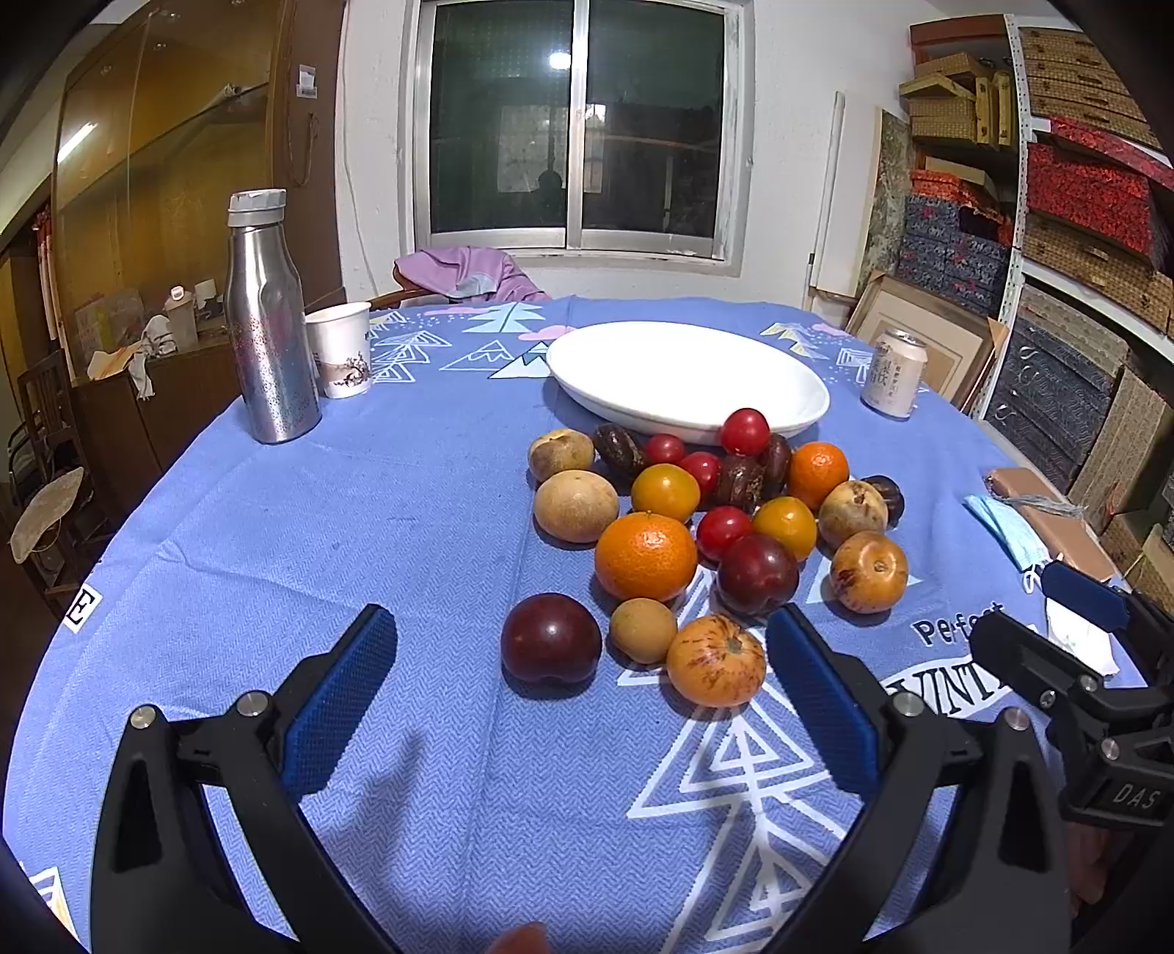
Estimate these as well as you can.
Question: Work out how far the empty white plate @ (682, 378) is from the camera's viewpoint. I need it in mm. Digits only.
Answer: 429

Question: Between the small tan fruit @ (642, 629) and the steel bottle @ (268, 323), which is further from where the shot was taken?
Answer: steel bottle

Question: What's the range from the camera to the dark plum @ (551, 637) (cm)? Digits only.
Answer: 16.0

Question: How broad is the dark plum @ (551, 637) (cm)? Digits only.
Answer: 3.9

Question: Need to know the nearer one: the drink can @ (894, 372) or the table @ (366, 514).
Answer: table

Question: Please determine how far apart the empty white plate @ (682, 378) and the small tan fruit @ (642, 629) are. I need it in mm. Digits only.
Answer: 309

